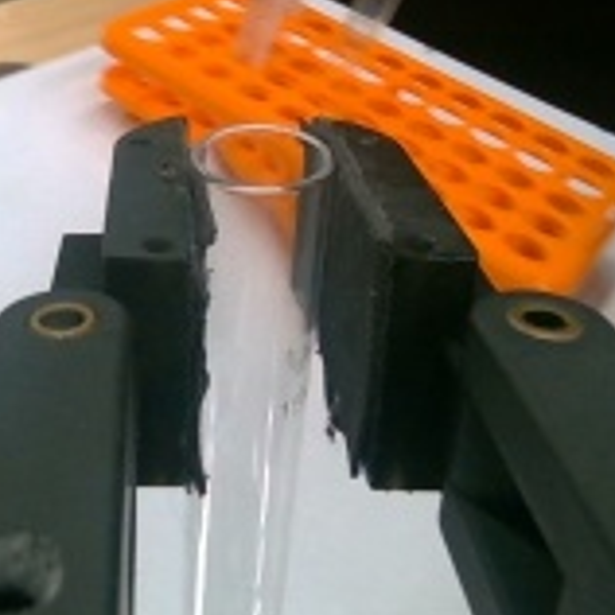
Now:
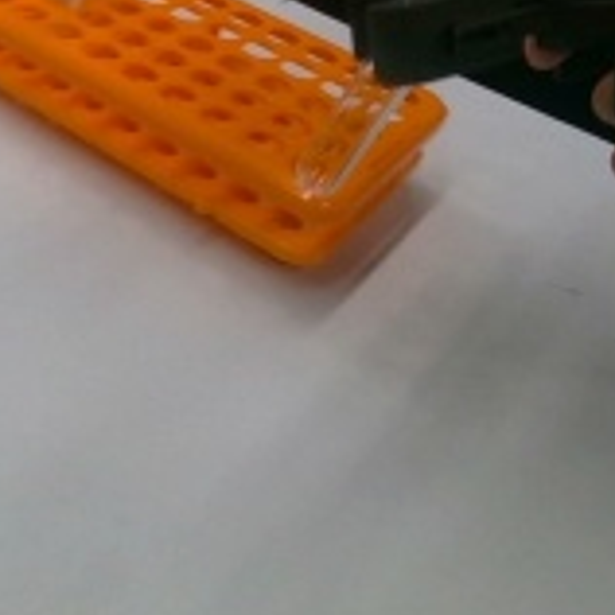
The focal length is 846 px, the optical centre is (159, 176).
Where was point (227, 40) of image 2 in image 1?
[410, 104]
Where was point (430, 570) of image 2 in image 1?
out of view
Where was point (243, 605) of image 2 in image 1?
out of view
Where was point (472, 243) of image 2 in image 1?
out of view
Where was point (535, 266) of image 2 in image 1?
out of view
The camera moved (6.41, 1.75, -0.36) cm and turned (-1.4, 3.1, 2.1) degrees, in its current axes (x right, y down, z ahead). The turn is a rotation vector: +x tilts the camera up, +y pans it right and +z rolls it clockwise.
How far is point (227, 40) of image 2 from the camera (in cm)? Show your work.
Same point in image 1: (410, 104)
Lens distortion: small
Without the rotation = (410, 104) rotated by (1.4, -3.1, -2.1) degrees = (358, 76)
Disparity in x = 358 − 227 = 131 px
Pixels from centre = 358 − 159 = 199 px
Depth = (focal length × move right − pixels from centre × move ahead) ÷ disparity = (846 × 6.41 − 199 × (-0.36)) ÷ 131 = (5422.86 − (-71.64)) ÷ 131 = 5494.5 ÷ 131 = 41.9 cm
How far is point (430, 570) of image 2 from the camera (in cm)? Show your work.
Same point in image 1: out of view, so can't triangulate
Depth by eye ≈ 25.8 cm
